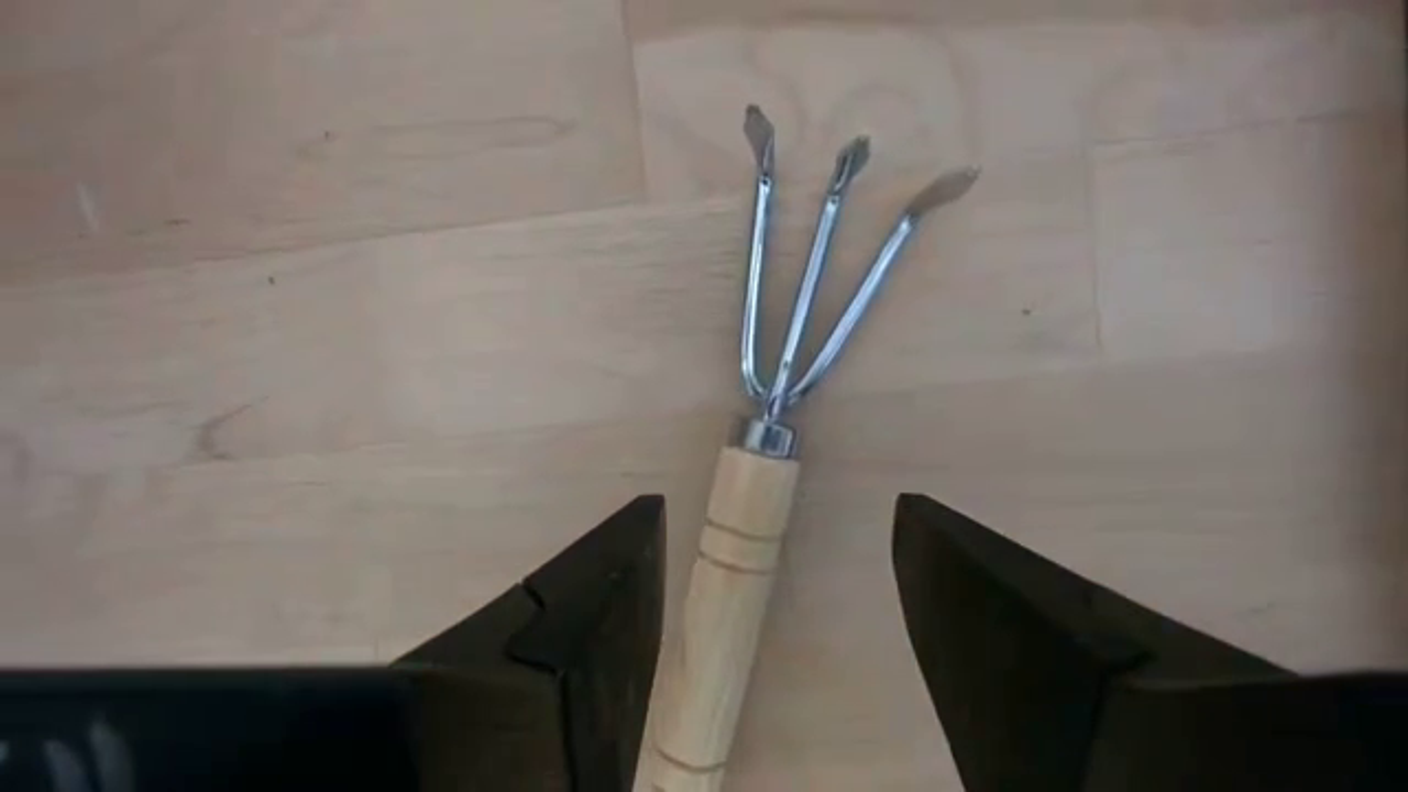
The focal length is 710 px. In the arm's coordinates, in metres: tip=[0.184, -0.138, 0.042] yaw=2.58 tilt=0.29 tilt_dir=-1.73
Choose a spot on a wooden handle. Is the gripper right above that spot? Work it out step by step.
Wooden handle: at (757, 476)
Going straight down, the gripper lands at: (780, 464)
Offset right in the picture ≈ -0.005 m
Offset up in the picture ≈ -0.002 m
Picture right, in the arm's axes = (cos(yaw), sin(yaw)) = (cos(2.58), sin(2.58)) = (-0.846, 0.533)
Picture up, in the arm's axes = (-sin(yaw), cos(yaw)) = (-0.533, -0.846)
Move = offset right * picture right + offset up * picture up = -0.005 * (-0.846, 0.533) + (-0.002) * (-0.533, -0.846) = (0.005, -0.001) m
Target = tip + move = (0.184, -0.138) + (0.005, -0.001) = (0.189, -0.139) m
Distance to move = sqrt(0.005^2 + (-0.001)^2) = 0.005 m
Lined up (within 0.02 m)? 0.005 < 0.02, so yes
